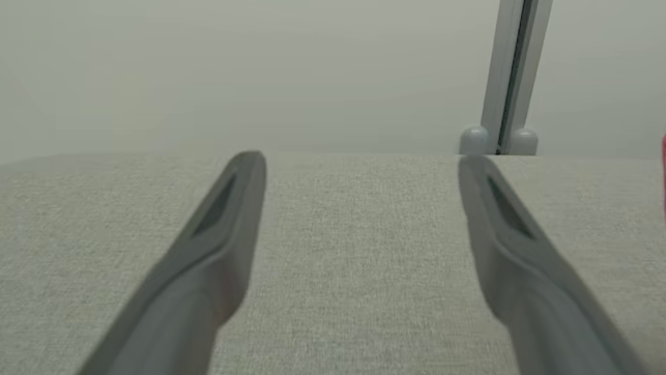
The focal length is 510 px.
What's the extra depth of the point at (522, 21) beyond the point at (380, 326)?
0.382 meters.

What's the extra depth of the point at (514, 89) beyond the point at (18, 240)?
0.352 meters.

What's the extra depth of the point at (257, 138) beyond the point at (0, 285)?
0.460 meters.

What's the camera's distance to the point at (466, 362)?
0.239 meters.

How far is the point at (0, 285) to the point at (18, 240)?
0.043 meters.

